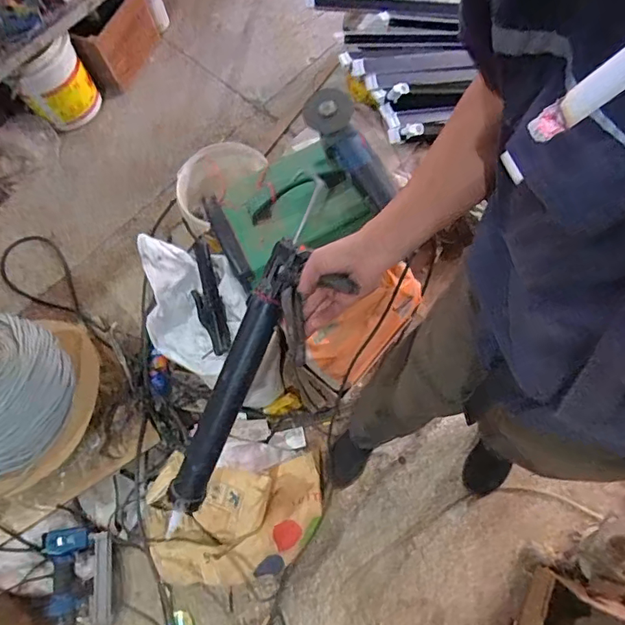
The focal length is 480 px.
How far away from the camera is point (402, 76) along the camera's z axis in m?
1.363

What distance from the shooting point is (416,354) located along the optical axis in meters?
0.802

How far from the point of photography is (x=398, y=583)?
1234 mm

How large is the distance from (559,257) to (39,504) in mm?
1400

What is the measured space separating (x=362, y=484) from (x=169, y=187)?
123.1 centimetres

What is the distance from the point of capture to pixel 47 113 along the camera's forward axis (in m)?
1.749

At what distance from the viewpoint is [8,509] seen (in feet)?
4.129

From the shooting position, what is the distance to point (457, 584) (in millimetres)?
1213

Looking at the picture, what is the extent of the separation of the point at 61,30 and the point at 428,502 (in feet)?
6.084

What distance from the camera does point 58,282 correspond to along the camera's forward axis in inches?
64.05

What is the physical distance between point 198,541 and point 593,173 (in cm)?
119.2

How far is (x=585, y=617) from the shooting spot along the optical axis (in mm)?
1148

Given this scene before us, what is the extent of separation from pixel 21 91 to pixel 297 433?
1.466 m

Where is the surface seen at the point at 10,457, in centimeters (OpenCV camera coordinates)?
(-72.5, 34.7, 115.4)

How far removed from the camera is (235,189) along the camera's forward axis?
97.2 cm

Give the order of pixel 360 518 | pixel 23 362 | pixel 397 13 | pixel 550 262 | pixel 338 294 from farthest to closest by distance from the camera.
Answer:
pixel 397 13, pixel 360 518, pixel 23 362, pixel 338 294, pixel 550 262

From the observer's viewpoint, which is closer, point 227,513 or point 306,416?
point 227,513

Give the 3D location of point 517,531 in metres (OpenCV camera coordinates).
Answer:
(0.532, 0.569, 1.249)

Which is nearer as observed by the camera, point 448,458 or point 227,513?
point 227,513

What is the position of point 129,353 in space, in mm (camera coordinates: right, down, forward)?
(-566, 126, 1492)

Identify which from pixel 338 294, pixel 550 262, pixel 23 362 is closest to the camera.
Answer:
pixel 550 262

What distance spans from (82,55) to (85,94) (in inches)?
5.22

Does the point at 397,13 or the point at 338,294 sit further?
the point at 397,13
